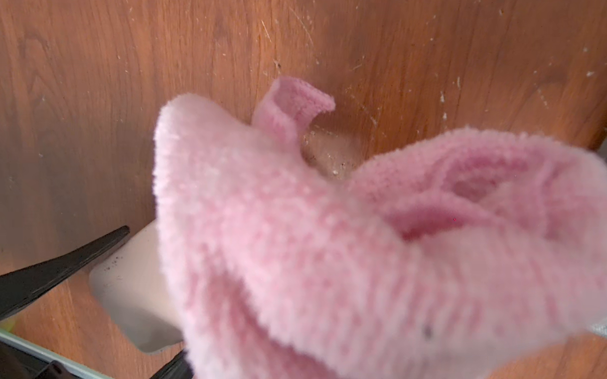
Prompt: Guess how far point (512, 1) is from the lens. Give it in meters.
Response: Looks like 0.126 m.

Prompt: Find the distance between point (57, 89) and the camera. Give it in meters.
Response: Approximately 0.230 m.

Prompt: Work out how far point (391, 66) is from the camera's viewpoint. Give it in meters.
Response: I'd estimate 0.151 m.

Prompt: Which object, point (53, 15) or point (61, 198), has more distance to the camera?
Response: Point (61, 198) is further.

